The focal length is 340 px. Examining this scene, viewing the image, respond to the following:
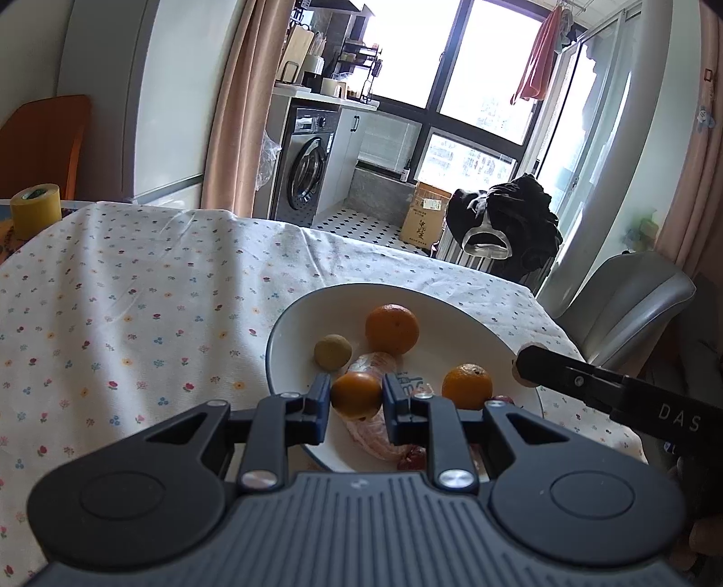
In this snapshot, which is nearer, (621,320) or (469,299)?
(469,299)

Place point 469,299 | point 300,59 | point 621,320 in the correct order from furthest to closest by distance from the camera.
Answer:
point 300,59 → point 621,320 → point 469,299

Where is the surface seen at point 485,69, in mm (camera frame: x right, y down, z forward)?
(986, -1783, 1989)

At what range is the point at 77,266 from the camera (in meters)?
0.244

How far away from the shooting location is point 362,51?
2.150 m

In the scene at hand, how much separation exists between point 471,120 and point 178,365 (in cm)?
271.3

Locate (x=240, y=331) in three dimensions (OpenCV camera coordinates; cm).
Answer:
(-9.0, 2.3, 24.9)

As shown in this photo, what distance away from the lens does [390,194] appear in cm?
262.9

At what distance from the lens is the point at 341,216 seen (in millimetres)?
2551

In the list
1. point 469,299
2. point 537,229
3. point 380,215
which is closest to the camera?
point 469,299

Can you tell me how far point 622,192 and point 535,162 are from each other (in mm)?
1377

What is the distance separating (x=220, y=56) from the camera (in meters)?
0.783

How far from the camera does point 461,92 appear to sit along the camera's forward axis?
2164 millimetres

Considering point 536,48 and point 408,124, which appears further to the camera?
point 408,124

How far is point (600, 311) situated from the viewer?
959 mm

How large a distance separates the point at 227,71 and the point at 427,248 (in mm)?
1850

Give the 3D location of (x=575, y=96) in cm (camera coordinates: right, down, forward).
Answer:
(132.4, -124.6, 143.2)

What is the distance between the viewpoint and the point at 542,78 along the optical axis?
55.74 inches

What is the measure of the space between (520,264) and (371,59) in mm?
2122

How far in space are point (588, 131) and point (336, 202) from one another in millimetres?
1869

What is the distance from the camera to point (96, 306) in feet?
0.708

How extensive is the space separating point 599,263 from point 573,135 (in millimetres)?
913

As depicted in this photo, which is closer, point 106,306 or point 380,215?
point 106,306
